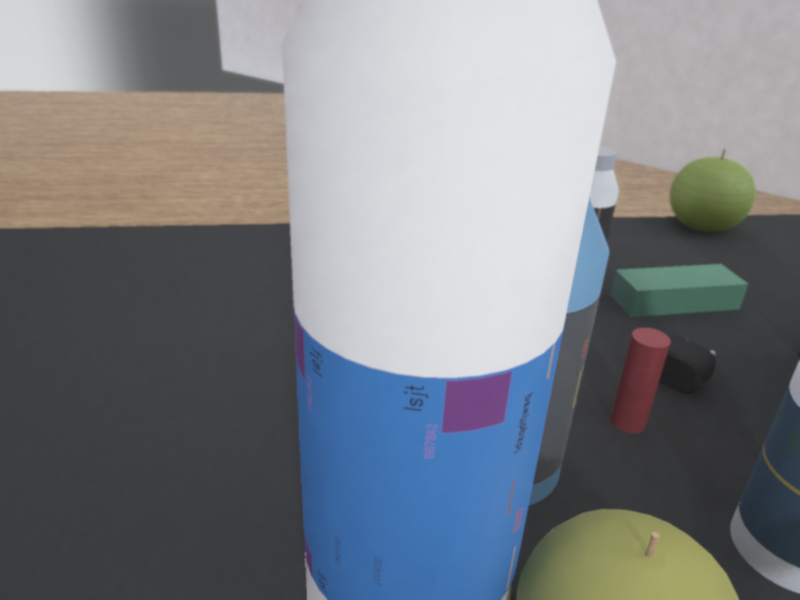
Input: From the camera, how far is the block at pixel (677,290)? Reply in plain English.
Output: 51.1 cm.
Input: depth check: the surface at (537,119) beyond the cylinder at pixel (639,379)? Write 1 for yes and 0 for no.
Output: 0
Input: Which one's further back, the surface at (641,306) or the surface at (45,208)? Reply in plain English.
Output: The surface at (45,208) sits farther back.
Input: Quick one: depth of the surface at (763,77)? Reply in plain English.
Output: The camera is 294.7 cm from the surface at (763,77).
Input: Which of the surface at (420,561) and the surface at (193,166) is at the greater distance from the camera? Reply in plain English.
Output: The surface at (193,166) sits farther back.
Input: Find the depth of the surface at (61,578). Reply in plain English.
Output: Depth: 29.1 cm.
